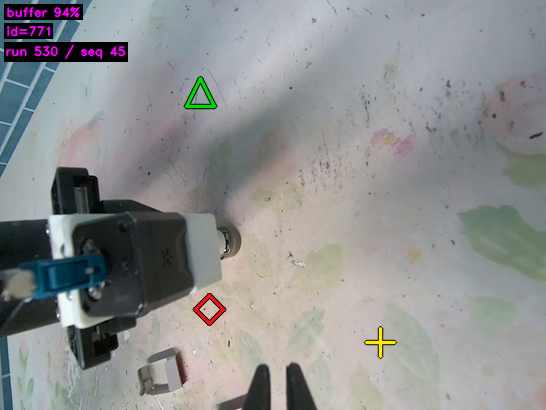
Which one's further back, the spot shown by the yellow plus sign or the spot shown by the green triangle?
Between the spot shown by the yellow plus sign and the spot shown by the green triangle, the more distant from the lens is the spot shown by the green triangle.
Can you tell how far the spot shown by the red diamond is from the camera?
The range from the camera to the spot shown by the red diamond is 257 mm.
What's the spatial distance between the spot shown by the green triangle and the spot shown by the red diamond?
The distance separating the spot shown by the green triangle and the spot shown by the red diamond is roughly 208 mm.
